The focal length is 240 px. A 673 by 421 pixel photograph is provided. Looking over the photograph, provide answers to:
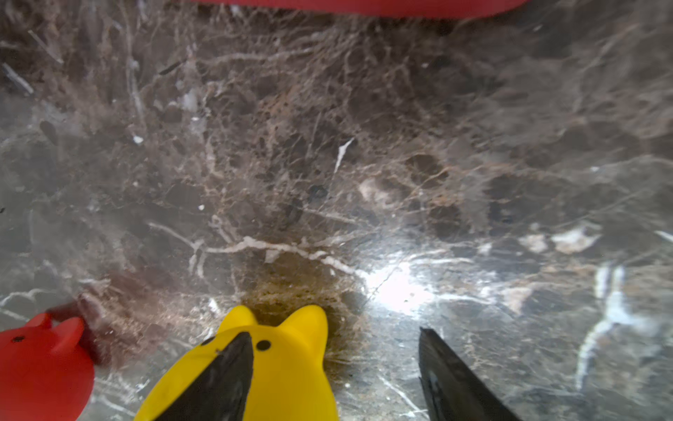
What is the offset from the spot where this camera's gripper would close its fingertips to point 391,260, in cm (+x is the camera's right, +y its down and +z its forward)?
(3.1, -2.4, 3.6)

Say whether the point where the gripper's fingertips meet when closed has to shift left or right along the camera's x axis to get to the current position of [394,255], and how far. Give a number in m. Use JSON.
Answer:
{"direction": "right", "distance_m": 0.032}

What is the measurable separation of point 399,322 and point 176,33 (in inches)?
7.68

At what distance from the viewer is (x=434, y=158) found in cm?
10.9

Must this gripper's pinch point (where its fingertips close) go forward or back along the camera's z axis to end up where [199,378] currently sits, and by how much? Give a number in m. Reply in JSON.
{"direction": "back", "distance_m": 0.026}

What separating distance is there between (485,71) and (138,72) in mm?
182

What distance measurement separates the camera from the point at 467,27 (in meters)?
0.092

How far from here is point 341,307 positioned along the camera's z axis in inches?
5.94

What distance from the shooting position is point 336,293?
148mm

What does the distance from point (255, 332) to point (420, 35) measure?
15.4 cm

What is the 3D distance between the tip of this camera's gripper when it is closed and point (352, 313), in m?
0.057

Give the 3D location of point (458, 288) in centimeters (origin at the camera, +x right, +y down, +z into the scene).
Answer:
(6.6, 4.0, 12.6)

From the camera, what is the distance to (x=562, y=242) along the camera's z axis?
0.106 metres

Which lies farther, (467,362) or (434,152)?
(467,362)

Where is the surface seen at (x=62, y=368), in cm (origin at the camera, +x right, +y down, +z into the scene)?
(-26.7, 14.5, 22.9)

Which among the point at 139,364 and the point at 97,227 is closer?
the point at 97,227

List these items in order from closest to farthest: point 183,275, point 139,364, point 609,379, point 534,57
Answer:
1. point 534,57
2. point 609,379
3. point 183,275
4. point 139,364

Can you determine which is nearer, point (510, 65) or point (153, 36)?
point (510, 65)

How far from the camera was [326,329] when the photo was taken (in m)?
0.152

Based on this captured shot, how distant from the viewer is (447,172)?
11.0cm

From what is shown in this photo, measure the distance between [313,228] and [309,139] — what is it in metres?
0.047

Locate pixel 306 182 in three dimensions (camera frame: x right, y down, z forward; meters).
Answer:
(-0.016, -0.014, 0.130)

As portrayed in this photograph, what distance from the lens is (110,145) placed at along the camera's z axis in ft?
0.528

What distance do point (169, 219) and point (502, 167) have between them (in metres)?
0.204

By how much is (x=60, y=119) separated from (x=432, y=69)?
0.801ft

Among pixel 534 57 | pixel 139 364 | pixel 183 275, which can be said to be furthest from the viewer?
pixel 139 364

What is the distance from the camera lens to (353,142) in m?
0.117
